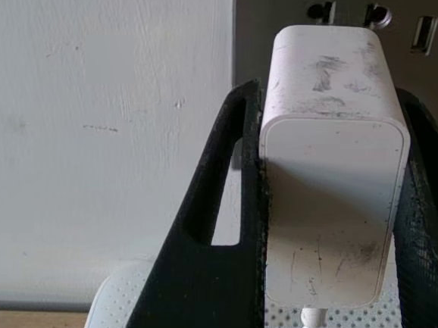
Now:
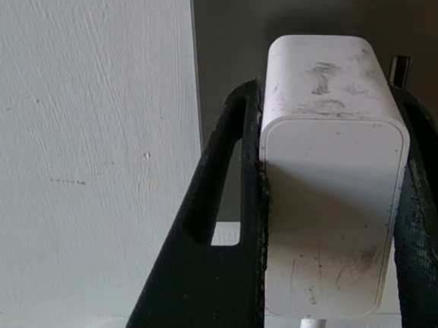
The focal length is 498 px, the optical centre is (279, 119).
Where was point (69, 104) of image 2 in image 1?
[107, 53]
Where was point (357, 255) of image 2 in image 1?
moved
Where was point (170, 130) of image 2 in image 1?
[201, 82]
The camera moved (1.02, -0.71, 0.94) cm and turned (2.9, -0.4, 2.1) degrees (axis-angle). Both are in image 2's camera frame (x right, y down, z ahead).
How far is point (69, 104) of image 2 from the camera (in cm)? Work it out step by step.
In image 1: (107, 53)
Lens distortion: small
Corrected for the turn = (107, 53) rotated by (-2.9, 0.4, -2.1) degrees = (110, 85)
Shift in x = 110 − 69 = 41 px
Pixels from centre = 110 − 279 = -169 px
Depth = (focal length × move right − pixels from centre × move ahead) ÷ shift = (498 × 1.02 − (-169) × 0.94) ÷ 41 = (507.96 − (-158.86)) ÷ 41 = 666.82 ÷ 41 = 16.3 cm
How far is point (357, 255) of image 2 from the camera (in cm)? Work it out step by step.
In image 1: it moved, so can't triangulate
Depth ≈ 11.1 cm
